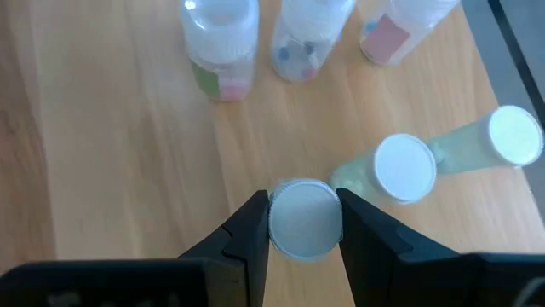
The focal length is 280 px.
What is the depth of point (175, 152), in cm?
19.9
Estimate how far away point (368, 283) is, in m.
0.072
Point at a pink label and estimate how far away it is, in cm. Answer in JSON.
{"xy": [387, 37], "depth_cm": 16.1}
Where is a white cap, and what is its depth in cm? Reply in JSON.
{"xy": [305, 213], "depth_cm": 9.1}
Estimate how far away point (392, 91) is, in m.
0.183
